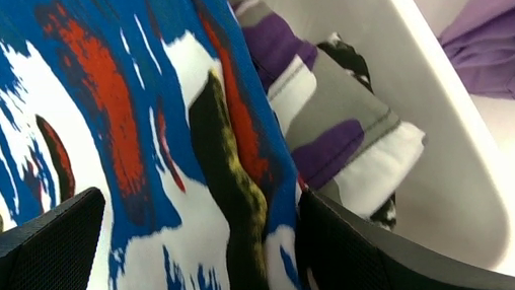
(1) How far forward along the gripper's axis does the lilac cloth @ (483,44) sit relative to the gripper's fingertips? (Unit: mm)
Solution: I'd say 135 mm.
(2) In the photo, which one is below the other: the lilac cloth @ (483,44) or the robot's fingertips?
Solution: In the photo, the robot's fingertips are below the lilac cloth @ (483,44).
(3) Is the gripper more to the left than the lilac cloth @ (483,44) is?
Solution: yes
